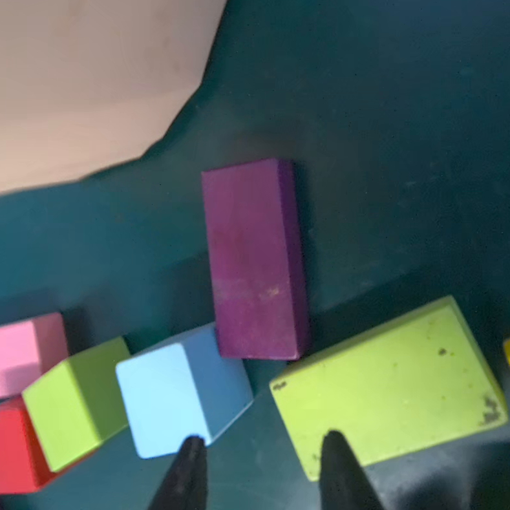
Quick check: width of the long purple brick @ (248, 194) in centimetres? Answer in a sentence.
It's about 3.0 centimetres across.
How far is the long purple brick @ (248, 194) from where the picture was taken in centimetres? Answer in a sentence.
The long purple brick @ (248, 194) sits about 13.8 centimetres away.
